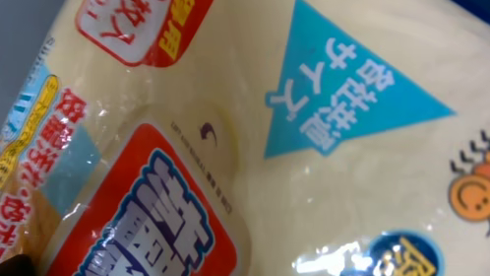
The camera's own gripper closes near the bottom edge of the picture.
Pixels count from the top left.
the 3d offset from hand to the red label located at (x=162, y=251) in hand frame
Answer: Left by 9 mm, up by 11 mm, back by 2 mm
